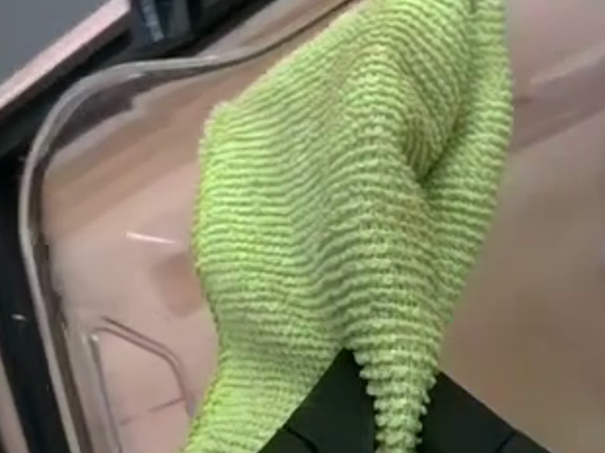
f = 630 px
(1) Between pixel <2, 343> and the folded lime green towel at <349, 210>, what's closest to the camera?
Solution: the folded lime green towel at <349, 210>
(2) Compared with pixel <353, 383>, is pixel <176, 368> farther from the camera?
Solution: yes
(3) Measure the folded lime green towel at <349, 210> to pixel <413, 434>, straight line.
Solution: 0.036 m
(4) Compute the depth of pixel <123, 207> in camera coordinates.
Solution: 0.281 m
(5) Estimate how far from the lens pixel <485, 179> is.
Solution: 0.105 m
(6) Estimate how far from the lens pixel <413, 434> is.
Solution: 0.076 m
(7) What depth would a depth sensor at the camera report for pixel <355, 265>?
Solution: 0.094 m
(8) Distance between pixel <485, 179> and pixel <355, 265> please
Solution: 0.029 m
